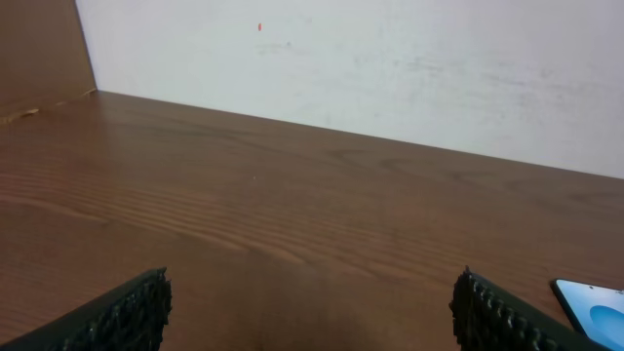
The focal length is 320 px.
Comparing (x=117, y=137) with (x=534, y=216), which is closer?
(x=534, y=216)

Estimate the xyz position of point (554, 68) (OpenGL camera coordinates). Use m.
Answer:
(0.392, 0.175, -0.512)

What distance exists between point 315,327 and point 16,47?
0.630 metres

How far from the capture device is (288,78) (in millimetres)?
585

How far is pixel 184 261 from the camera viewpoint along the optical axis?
0.307 m

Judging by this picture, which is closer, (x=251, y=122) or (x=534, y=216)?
(x=534, y=216)

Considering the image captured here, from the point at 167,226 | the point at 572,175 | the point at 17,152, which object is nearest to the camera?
the point at 167,226

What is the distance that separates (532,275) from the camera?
34.2 centimetres

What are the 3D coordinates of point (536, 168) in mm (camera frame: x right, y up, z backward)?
(409, 14, -577)

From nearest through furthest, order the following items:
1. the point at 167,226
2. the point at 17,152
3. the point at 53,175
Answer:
1. the point at 167,226
2. the point at 53,175
3. the point at 17,152

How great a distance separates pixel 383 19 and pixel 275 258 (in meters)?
0.418

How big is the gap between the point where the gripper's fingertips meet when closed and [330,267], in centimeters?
23.4

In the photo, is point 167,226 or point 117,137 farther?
point 117,137

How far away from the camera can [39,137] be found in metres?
0.475

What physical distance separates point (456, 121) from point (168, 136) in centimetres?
50.8

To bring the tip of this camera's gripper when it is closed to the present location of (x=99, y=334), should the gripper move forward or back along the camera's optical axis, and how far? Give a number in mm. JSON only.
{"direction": "back", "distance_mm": 30}

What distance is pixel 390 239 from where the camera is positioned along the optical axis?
368 mm

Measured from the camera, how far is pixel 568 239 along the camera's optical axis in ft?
1.333

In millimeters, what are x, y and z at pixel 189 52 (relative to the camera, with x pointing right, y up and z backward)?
(-234, 232, -590)

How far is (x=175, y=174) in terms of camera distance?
1.426 ft

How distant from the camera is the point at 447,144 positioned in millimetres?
602

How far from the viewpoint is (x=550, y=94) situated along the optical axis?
1.744 feet

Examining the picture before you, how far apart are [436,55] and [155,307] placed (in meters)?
0.559

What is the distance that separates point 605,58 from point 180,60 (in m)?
0.723

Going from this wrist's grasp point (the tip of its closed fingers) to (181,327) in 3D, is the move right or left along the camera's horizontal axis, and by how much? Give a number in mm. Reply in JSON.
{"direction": "left", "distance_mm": 105}

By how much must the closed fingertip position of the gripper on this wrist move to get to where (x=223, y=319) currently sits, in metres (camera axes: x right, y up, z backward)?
(-0.074, -0.085, -0.166)

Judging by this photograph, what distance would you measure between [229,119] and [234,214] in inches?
11.38
